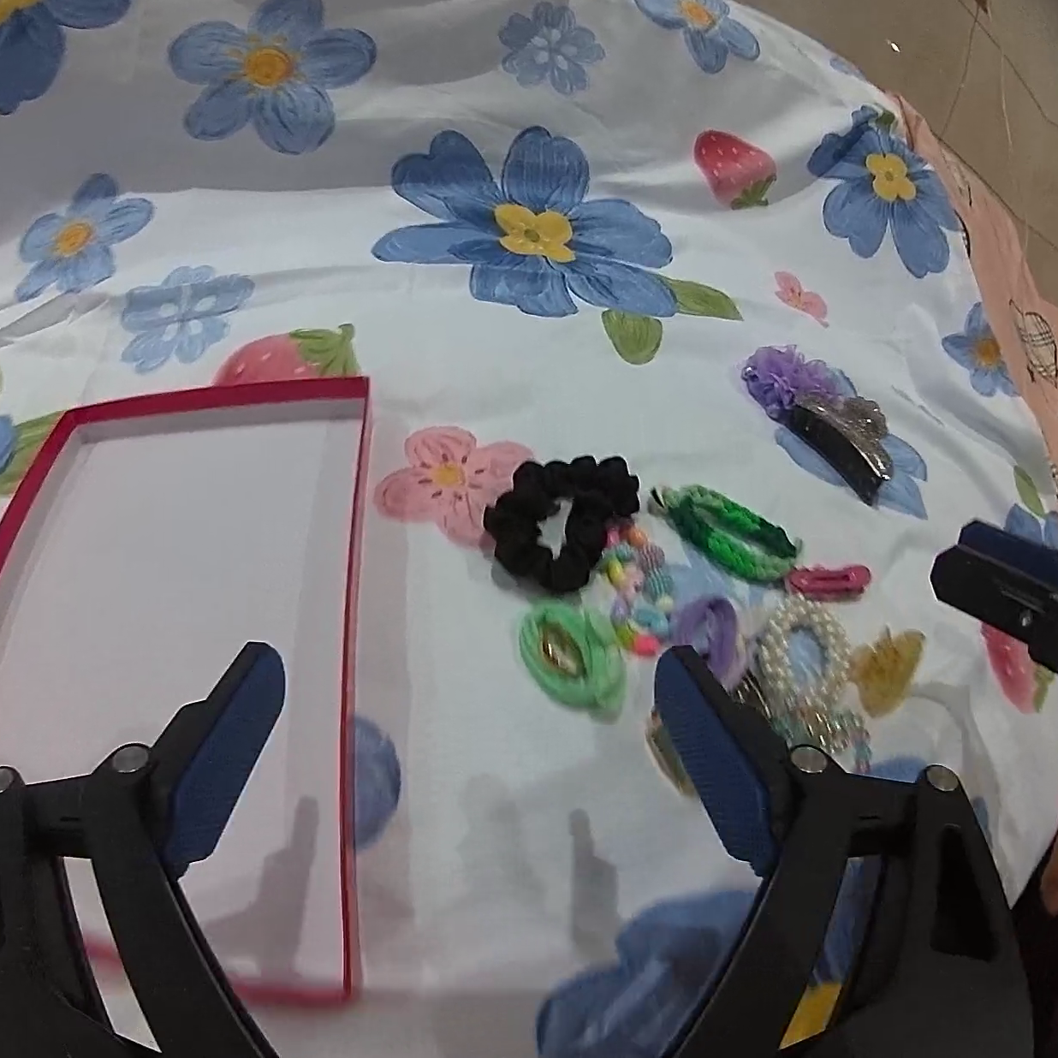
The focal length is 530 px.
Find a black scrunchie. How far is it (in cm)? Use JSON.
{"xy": [601, 491], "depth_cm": 24.6}
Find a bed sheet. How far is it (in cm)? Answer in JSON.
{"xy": [543, 202], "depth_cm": 45.2}
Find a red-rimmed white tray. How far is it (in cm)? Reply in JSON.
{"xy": [173, 530], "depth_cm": 24.2}
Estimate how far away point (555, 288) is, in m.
0.39
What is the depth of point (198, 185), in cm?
36.1
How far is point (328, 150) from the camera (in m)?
0.38
